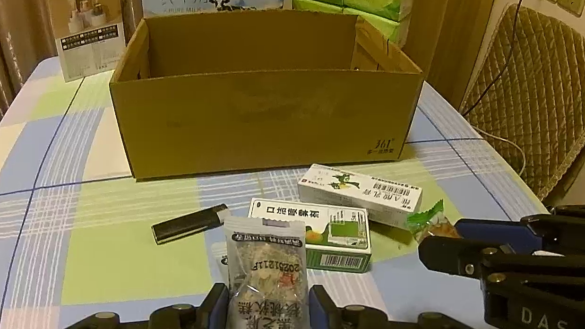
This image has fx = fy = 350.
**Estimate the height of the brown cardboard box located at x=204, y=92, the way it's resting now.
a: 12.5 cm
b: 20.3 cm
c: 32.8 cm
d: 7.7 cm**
a

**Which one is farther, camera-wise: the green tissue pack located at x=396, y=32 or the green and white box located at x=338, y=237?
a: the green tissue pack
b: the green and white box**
a

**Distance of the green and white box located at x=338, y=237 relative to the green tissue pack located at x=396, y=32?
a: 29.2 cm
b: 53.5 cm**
b

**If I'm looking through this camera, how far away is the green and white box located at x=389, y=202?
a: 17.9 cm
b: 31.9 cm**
b

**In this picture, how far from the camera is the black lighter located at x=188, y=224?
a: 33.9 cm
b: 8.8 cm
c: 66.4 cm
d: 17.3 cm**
a

